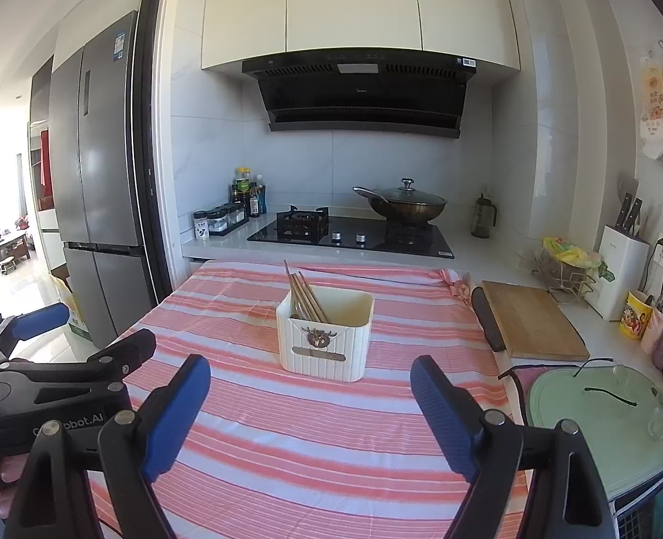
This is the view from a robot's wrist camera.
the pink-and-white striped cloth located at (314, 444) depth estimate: 37.8 centimeters
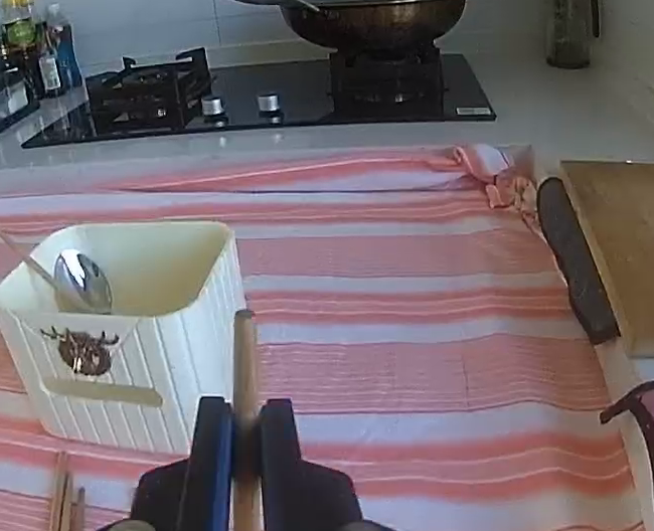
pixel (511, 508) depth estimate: 36.0 centimeters
